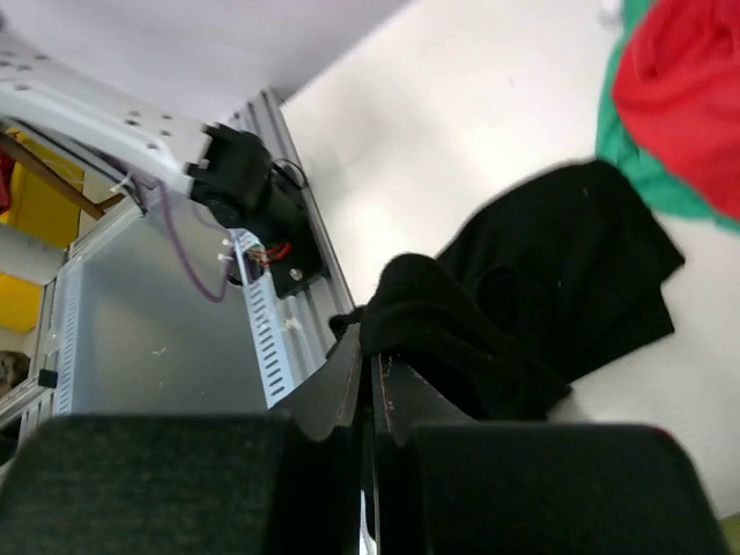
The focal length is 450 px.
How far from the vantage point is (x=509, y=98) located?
0.485 meters

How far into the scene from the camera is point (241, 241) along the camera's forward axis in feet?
2.001

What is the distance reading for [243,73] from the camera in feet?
2.346

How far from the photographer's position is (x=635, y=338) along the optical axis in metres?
0.327

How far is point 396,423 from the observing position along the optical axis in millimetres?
72

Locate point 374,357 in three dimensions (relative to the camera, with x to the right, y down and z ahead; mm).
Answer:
(1, 18, 112)

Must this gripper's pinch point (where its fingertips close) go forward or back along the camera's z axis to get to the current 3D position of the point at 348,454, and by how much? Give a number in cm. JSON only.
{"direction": "back", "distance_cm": 9.3}

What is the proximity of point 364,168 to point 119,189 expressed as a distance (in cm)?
47.2

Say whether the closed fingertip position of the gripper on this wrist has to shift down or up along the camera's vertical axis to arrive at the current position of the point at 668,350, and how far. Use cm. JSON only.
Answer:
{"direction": "down", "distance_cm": 3.1}

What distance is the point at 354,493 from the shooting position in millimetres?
71

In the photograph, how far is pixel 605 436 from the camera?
0.033m

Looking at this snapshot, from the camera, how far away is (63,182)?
7.223 feet

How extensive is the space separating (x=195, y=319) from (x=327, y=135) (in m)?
0.303

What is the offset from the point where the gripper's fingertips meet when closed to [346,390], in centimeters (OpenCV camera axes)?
(-0.4, 0.4, -5.9)

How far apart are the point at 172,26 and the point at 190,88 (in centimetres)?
9.4

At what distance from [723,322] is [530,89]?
0.295 m

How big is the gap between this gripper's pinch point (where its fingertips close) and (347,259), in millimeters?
357

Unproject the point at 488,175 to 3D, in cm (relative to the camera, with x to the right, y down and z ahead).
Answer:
(11.9, -11.0, 45.7)

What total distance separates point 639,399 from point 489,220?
188mm

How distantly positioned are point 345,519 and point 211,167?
0.435m

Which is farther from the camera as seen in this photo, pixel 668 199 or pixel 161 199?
pixel 161 199

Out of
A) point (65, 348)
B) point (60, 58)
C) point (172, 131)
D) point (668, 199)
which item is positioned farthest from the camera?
point (65, 348)

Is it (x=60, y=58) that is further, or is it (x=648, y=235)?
(x=60, y=58)

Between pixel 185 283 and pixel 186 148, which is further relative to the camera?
pixel 185 283

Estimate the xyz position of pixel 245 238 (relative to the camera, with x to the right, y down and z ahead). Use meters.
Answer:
(-0.169, -0.060, 0.607)

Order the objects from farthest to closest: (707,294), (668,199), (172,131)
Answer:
(172,131)
(668,199)
(707,294)

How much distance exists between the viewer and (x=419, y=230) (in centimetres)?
47.1
